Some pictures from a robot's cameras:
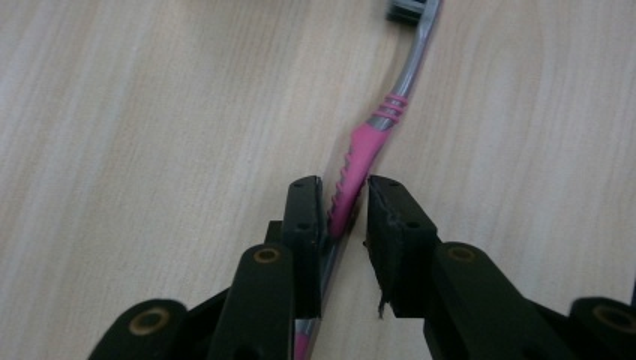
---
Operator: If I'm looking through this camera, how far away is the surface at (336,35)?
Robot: I'd estimate 4.7 inches.
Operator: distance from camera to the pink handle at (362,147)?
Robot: Somewhere near 4.5 inches.
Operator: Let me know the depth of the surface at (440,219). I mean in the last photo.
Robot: 4.6 inches.
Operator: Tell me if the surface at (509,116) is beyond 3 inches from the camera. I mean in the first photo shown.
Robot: Yes
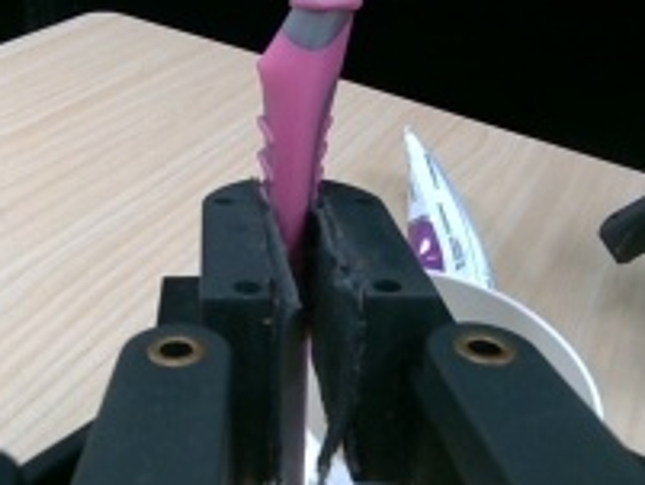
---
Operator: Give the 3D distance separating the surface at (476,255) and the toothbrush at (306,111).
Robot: I'd say 9.8 inches.
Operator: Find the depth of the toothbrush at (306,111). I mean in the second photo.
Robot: Around 3.8 inches.
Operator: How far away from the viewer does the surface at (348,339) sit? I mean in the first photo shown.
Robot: It's about 4.5 inches away.
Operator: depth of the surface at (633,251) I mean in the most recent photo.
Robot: It's about 14.1 inches away.
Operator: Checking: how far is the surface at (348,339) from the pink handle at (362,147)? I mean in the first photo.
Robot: Approximately 2.7 inches.
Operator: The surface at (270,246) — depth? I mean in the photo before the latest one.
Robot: 2.8 inches from the camera.
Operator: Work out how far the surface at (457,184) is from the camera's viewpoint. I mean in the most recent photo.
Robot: Around 17.3 inches.
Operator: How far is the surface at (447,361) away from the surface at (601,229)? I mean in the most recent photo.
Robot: Close to 12.1 inches.
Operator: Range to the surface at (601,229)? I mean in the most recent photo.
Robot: Approximately 14.0 inches.
